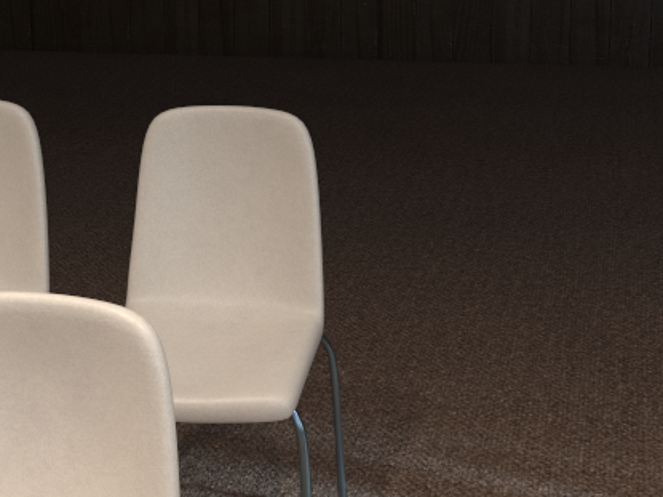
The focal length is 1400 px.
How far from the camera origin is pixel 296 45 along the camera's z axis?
812 cm

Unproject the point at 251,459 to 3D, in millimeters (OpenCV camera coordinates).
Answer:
(-194, 501, 3401)

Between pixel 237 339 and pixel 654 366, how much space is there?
149cm

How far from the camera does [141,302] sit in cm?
303

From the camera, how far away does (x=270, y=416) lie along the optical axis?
261 cm

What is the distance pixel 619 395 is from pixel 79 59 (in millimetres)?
5136

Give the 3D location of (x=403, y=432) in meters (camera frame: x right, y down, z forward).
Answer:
(0.17, 0.45, 3.55)

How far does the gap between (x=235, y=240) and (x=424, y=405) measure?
0.89 meters

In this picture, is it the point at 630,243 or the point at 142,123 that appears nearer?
the point at 630,243

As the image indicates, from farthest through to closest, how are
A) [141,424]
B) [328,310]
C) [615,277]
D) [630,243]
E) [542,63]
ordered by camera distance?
[542,63]
[630,243]
[615,277]
[328,310]
[141,424]

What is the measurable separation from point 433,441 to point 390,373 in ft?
1.36

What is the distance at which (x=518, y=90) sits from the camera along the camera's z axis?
286 inches

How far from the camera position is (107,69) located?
7.86 m

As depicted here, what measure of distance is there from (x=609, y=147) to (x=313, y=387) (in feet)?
9.19

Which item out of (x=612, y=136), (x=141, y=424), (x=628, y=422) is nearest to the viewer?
(x=141, y=424)

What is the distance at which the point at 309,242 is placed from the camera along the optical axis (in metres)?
2.98

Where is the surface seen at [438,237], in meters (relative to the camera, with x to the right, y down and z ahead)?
(0.37, -0.04, 5.00)

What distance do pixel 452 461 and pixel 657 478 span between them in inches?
18.3

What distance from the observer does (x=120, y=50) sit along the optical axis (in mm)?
8327

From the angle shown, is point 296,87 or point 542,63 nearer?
point 296,87

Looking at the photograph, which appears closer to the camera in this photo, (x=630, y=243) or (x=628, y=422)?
(x=628, y=422)

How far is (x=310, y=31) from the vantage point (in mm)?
8081

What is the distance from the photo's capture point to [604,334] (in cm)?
415
